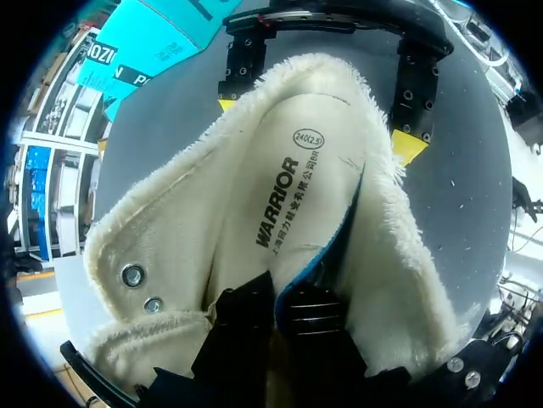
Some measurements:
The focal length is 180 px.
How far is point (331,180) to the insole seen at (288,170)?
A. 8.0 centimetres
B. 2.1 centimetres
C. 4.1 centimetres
B
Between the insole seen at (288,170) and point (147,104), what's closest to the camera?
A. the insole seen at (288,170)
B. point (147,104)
A
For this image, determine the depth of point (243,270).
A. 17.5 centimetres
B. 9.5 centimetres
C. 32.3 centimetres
B
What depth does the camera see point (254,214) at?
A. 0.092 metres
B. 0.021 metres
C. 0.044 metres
A
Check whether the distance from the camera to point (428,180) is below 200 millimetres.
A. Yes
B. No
A
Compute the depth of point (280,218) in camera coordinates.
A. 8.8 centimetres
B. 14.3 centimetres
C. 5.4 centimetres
A
